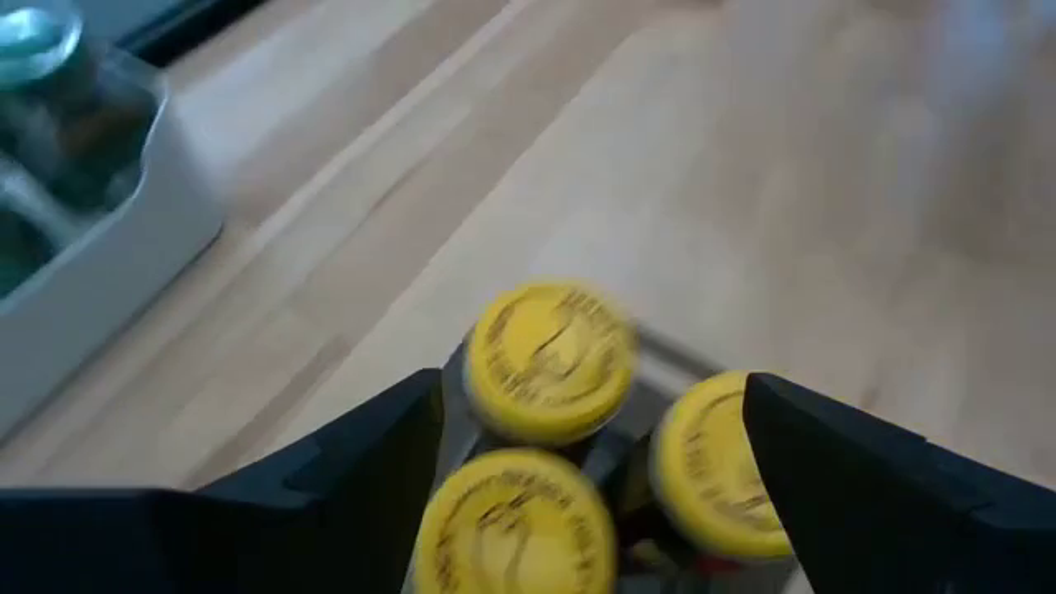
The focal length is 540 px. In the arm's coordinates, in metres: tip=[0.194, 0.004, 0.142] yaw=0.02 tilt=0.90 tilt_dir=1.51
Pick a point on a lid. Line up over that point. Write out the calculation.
Lid: pixel (551, 340)
Spot straight below the gripper: (556, 449)
Error right in the image: about 0.000 m
Error up in the image: about 0.032 m
Image right, in the arm's axes = (cos(yaw), sin(yaw)) = (cos(0.02), sin(0.02)) = (1.000, 0.020)
Image up, in the arm's axes = (-sin(yaw), cos(yaw)) = (-0.020, 1.000)
Move = error right * image right + error up * image up = 0.000 * (1.000, 0.020) + 0.032 * (-0.020, 1.000) = (-0.001, 0.032) m
Goal = tip + move = (0.194, 0.004) + (-0.001, 0.032) = (0.193, 0.036) m
Length of the move = sqrt((-0.001)^2 + 0.032^2) = 0.032 m
Lined up to begin with (within 0.02 m)? 0.032 >= 0.02, so no
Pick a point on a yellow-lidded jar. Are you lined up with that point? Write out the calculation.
Yellow-lidded jar: pixel (710, 489)
Spot straight below the gripper: (556, 449)
Error right in the image: about 0.041 m
Error up in the image: about -0.010 m
Image right, in the arm's axes = (cos(yaw), sin(yaw)) = (cos(0.02), sin(0.02)) = (1.000, 0.020)
Image up, in the arm's axes = (-sin(yaw), cos(yaw)) = (-0.020, 1.000)
Move = error right * image right + error up * image up = 0.041 * (1.000, 0.020) + (-0.010) * (-0.020, 1.000) = (0.041, -0.009) m
Goal = tip + move = (0.194, 0.004) + (0.041, -0.009) = (0.235, -0.005) m
Length of the move = sqrt(0.041^2 + (-0.009)^2) = 0.042 m
Lined up (within 0.02 m)? 0.042 >= 0.02, so no
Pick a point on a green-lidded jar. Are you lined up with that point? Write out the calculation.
Green-lidded jar: pixel (75, 113)
Spot straight below the gripper: (556, 449)
Error right in the image: about -0.191 m
Error up in the image: about 0.136 m
Image right, in the arm's axes = (cos(yaw), sin(yaw)) = (cos(0.02), sin(0.02)) = (1.000, 0.020)
Image up, in the arm's axes = (-sin(yaw), cos(yaw)) = (-0.020, 1.000)
Move = error right * image right + error up * image up = -0.191 * (1.000, 0.020) + 0.136 * (-0.020, 1.000) = (-0.194, 0.132) m
Goal = tip + move = (0.194, 0.004) + (-0.194, 0.132) = (0.000, 0.136) m
Length of the move = sqrt((-0.194)^2 + 0.132^2) = 0.235 m
Lined up (within 0.02 m)? 0.235 >= 0.02, so no
